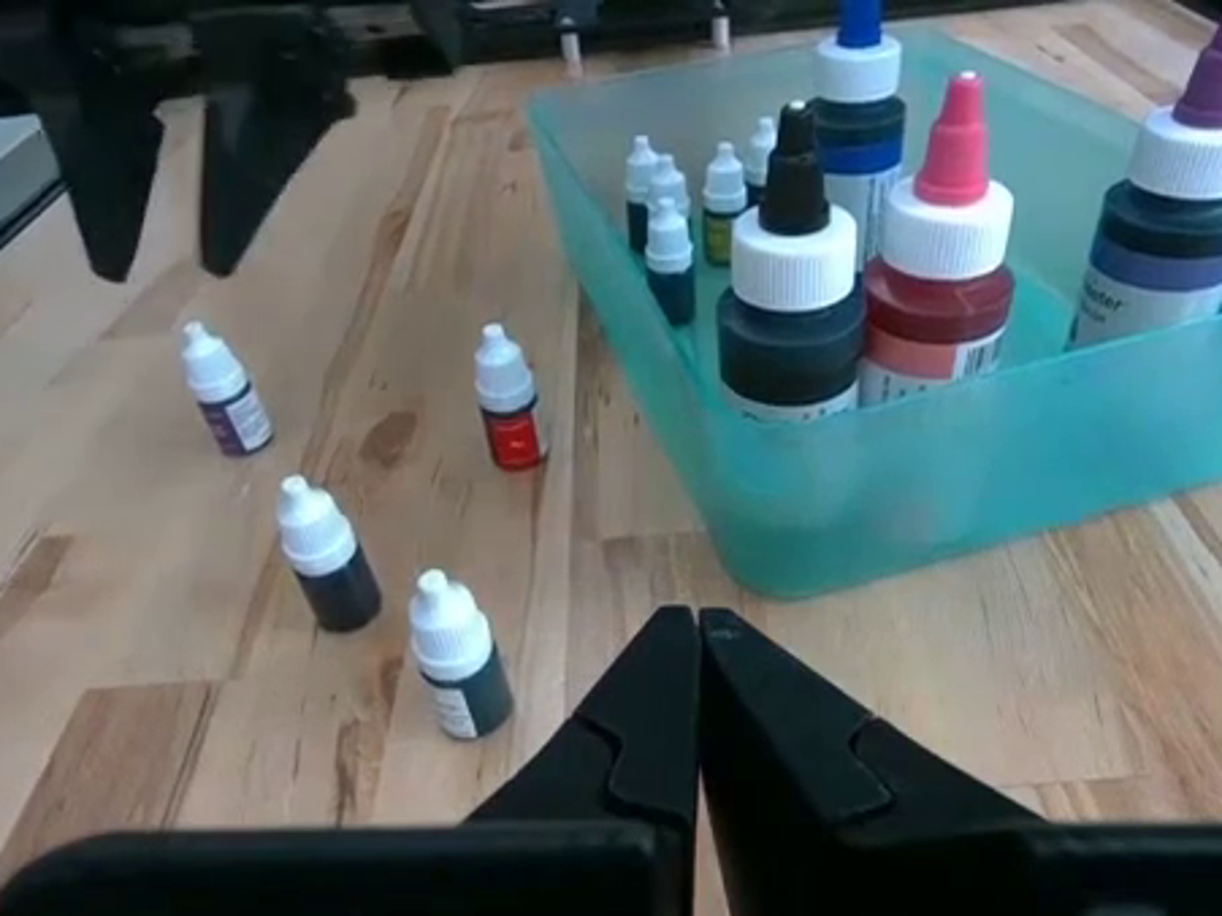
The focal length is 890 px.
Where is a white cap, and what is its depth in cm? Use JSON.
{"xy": [451, 624], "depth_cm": 19.6}
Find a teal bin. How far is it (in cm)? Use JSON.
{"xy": [841, 500], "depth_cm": 20.8}
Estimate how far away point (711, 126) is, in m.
0.38
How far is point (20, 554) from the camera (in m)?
0.29
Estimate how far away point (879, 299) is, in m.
0.21
